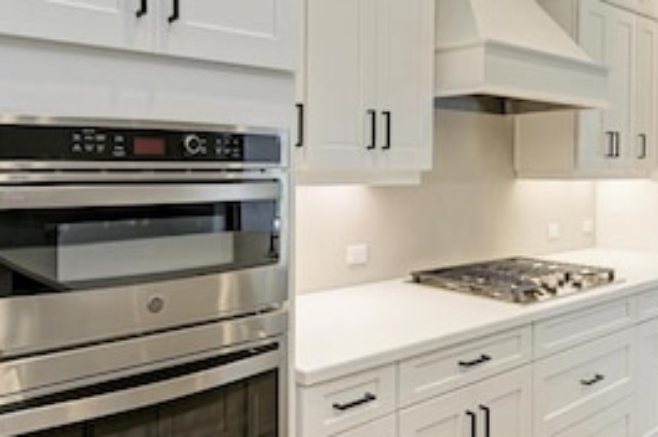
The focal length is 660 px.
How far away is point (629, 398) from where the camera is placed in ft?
10.9

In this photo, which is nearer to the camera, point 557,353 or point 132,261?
point 132,261

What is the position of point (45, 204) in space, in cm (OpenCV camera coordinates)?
(-52, -2, 113)

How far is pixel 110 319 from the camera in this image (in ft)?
4.11

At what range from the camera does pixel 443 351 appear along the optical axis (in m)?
2.19

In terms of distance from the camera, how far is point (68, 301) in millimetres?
1188

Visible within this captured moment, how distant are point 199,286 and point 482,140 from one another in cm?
238

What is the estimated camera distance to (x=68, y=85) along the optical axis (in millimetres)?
1185

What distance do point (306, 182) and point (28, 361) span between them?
1.27 metres

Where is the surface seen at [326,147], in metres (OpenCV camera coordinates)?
(-0.02, -0.23, 2.15)

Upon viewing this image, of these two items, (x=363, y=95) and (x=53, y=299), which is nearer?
(x=53, y=299)

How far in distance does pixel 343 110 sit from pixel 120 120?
107 centimetres

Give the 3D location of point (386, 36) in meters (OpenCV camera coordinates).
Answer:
(0.18, -0.64, 2.33)

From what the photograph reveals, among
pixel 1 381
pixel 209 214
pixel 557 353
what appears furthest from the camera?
pixel 557 353

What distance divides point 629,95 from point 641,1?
1.85 feet

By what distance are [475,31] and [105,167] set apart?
1774 millimetres

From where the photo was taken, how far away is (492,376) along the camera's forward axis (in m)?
2.40

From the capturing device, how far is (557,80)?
2939 mm

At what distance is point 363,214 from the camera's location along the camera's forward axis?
2.85 meters

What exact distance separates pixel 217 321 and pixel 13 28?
75 cm

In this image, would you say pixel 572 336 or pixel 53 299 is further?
pixel 572 336

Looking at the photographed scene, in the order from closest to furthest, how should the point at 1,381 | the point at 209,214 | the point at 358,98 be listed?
the point at 1,381
the point at 209,214
the point at 358,98

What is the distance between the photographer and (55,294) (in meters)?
1.17
